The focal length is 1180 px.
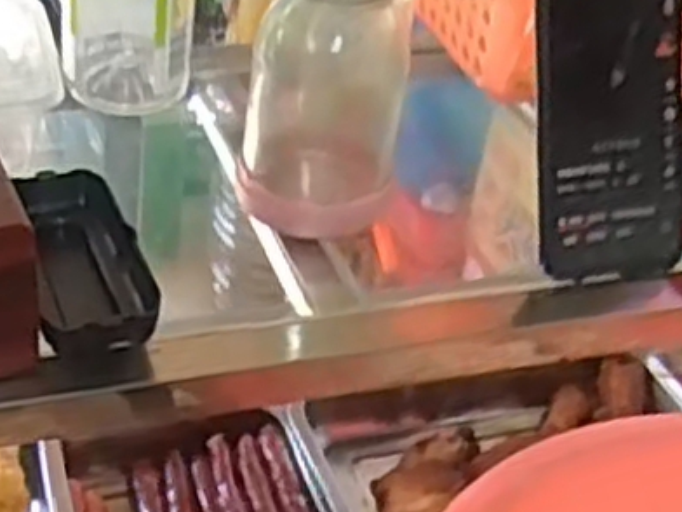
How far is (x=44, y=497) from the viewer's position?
2.483 feet

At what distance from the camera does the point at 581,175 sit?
0.559 m

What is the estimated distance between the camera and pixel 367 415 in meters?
0.986

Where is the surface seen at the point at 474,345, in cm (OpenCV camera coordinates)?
(8.3, 5.7, 76.9)

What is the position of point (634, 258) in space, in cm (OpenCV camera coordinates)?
(13.8, 0.1, 58.1)

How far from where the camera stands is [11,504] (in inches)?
25.43

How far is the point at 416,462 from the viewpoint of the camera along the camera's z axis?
909 mm

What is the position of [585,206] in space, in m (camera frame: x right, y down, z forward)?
(0.112, -0.023, 0.563)

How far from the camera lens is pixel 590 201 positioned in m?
0.564

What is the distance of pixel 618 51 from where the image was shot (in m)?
0.552

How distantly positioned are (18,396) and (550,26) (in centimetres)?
28.5

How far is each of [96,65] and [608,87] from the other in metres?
0.282

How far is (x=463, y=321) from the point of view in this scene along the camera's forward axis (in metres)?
0.765

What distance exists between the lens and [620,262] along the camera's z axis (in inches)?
22.75
